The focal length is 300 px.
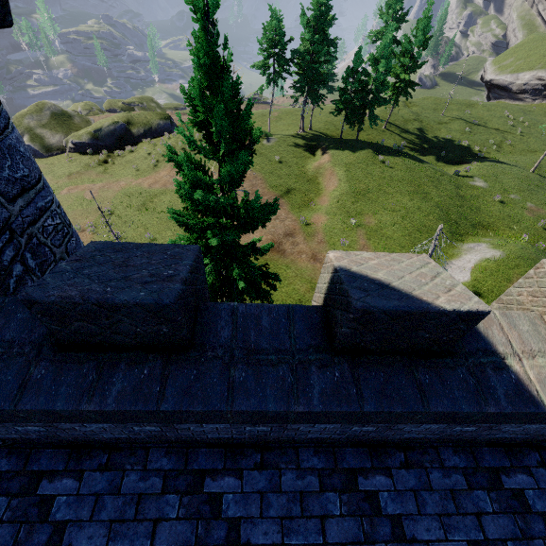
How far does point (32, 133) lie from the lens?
36.9 meters

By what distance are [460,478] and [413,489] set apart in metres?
0.73

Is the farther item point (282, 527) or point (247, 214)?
point (247, 214)

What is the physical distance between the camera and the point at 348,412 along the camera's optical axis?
3.19 m

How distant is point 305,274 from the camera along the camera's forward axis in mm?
21017

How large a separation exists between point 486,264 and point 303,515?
20672 millimetres

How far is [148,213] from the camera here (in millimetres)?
27071

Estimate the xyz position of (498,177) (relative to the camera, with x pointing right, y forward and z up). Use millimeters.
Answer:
(23396, 31185, 9966)

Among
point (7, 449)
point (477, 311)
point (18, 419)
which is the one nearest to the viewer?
point (477, 311)

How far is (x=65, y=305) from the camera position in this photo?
2.70 m

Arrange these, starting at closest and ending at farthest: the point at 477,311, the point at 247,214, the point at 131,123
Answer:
the point at 477,311
the point at 247,214
the point at 131,123

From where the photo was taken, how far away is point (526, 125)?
43.6 metres

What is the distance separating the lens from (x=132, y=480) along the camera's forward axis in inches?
159

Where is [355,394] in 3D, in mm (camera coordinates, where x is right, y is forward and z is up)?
(894, 3264, -1310)

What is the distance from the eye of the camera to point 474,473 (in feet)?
14.3

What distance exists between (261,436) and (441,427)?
2301 millimetres

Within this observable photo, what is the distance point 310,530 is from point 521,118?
6029 cm

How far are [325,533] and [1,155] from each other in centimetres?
637

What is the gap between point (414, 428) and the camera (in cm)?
380

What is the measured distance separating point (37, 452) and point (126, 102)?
68147 millimetres

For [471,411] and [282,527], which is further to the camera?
[282,527]

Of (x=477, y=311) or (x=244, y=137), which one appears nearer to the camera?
(x=477, y=311)

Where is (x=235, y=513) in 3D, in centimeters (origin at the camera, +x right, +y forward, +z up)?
(-48, 389, -308)
